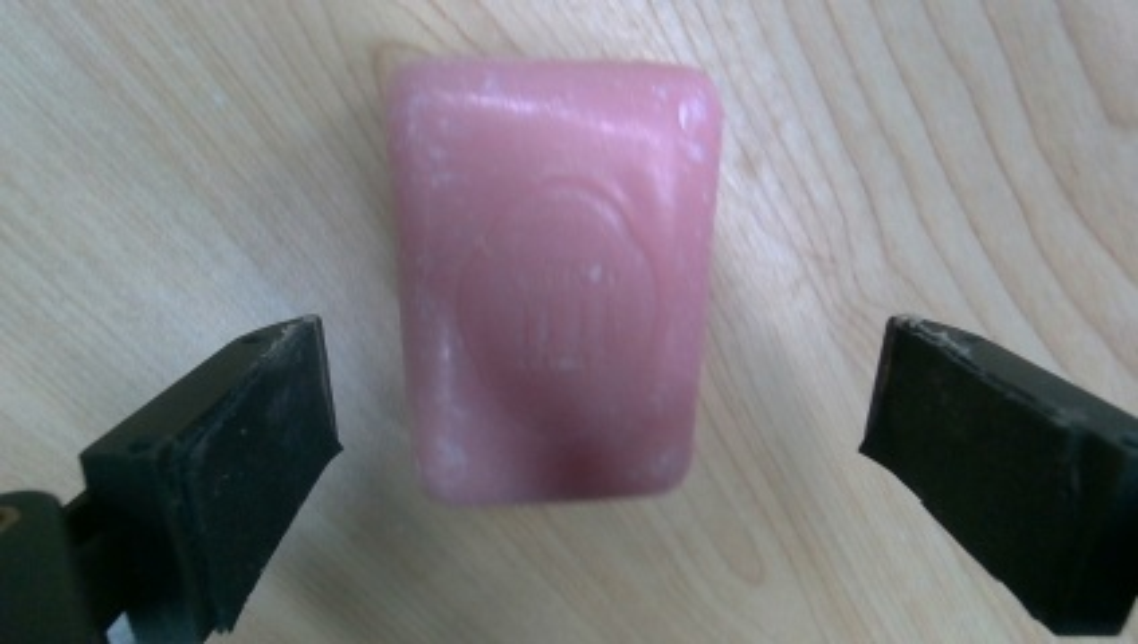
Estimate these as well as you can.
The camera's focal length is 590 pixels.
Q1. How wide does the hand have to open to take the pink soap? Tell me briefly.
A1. I'd estimate 0.046 metres.

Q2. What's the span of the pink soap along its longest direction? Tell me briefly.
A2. Roughly 0.066 metres.

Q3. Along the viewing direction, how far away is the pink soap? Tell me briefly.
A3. It's 0.080 metres away.

